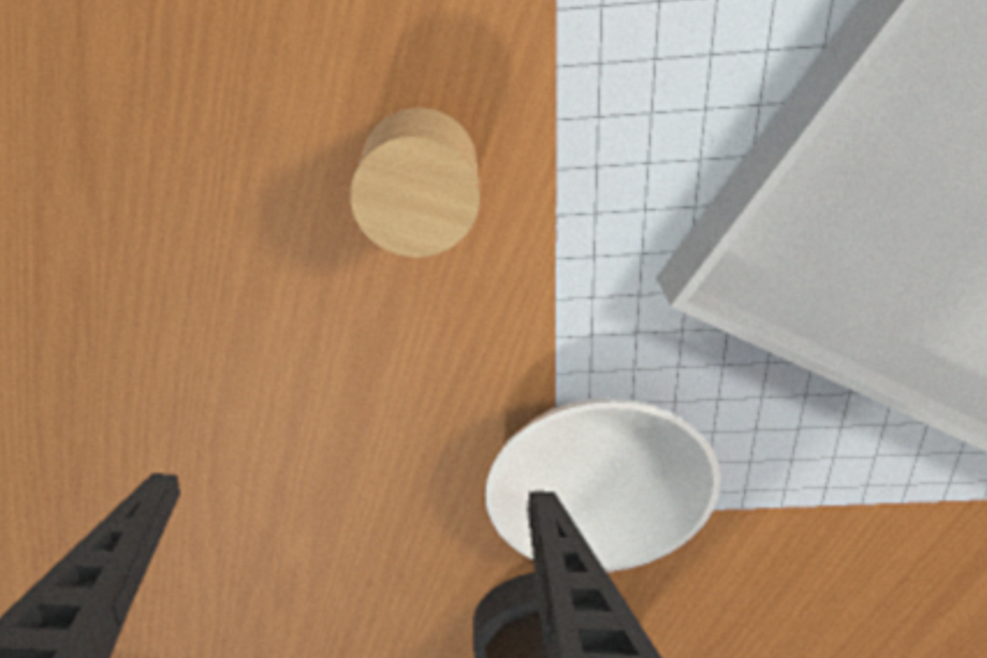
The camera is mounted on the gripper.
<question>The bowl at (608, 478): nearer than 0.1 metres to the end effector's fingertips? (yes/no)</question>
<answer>No</answer>
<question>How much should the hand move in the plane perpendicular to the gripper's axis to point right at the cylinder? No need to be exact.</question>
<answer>Needs 0.01 metres to the right and 0.01 metres up to point at the cylinder.</answer>
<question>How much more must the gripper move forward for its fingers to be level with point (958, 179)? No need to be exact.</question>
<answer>About 0.16 metres, forward only.</answer>
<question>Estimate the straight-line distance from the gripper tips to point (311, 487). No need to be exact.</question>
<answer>Close to 0.24 metres.</answer>
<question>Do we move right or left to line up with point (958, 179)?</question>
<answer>Right!</answer>
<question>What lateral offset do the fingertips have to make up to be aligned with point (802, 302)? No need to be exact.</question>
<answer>0.17 metres to the right, approximately.</answer>
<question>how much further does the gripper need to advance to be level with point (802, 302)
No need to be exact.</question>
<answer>I'd say 0.16 metres.</answer>
